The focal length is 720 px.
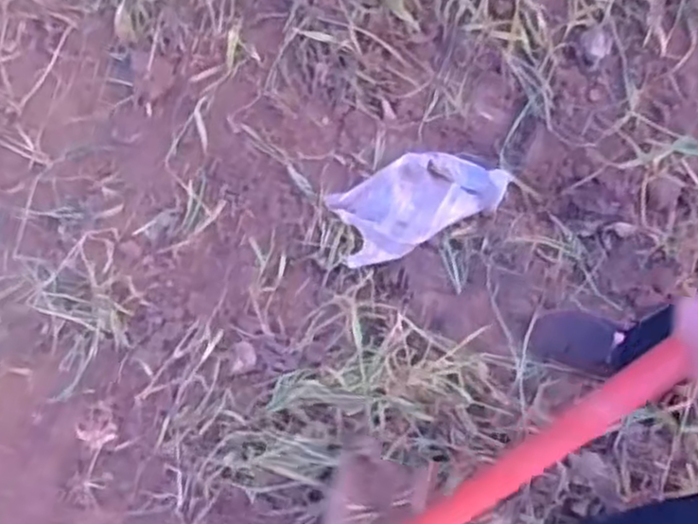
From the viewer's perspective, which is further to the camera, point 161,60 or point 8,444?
point 161,60

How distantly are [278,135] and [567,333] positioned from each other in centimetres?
62.0

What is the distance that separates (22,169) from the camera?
4.253 feet

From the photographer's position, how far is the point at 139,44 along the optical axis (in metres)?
1.323

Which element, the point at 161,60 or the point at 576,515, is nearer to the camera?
the point at 576,515

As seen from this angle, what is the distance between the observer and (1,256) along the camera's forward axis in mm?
1251

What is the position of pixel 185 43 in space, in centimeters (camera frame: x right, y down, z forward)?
(-30.0, -40.3, 132.3)

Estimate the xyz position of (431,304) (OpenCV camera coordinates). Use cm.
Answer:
(14.4, 7.3, 125.2)

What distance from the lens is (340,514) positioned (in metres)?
1.019

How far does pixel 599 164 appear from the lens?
126.9 centimetres

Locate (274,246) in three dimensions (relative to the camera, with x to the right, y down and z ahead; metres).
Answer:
(-0.132, -0.028, 1.280)

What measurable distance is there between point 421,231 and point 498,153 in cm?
22.0

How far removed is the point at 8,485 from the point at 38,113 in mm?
656

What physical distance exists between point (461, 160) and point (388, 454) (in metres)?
0.530

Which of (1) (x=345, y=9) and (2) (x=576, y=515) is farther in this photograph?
(1) (x=345, y=9)

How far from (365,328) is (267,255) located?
21.5 cm

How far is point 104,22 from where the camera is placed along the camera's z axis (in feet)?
4.414

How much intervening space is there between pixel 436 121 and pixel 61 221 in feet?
2.317

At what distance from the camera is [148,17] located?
4.343 ft

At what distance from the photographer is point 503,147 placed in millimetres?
1338

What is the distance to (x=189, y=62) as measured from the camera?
1.322 meters
